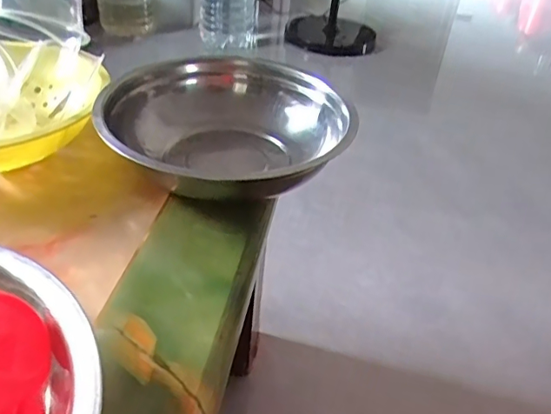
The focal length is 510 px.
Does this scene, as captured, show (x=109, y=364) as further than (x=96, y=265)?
No

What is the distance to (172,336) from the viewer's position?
1.251 ft

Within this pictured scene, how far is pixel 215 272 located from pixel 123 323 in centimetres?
8.5

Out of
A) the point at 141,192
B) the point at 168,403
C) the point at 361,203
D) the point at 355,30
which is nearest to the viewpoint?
the point at 168,403

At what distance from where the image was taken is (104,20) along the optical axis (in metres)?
2.129

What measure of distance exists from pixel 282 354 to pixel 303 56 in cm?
145.0

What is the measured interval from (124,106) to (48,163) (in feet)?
0.372

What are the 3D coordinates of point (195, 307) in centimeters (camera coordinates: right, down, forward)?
(-6.3, 7.9, 40.3)

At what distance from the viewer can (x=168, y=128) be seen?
1.787ft

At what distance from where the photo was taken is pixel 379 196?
1454mm

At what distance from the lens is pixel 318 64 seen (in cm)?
211.7

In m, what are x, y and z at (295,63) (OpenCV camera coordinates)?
(0.086, -0.600, 2.159)

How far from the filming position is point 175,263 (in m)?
0.433

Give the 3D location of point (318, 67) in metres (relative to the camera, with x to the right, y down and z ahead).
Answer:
(0.177, -0.575, 2.120)

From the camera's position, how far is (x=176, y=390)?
1.133 ft

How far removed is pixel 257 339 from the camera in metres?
0.949

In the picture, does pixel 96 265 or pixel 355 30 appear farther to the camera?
pixel 355 30

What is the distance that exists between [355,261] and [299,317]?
467 millimetres

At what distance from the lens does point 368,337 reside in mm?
1029

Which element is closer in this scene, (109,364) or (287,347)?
(109,364)

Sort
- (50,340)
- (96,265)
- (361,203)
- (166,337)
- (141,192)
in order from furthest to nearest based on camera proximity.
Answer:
(361,203) > (141,192) > (96,265) > (166,337) > (50,340)

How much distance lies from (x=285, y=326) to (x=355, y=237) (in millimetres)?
505

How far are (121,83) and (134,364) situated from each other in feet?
0.921
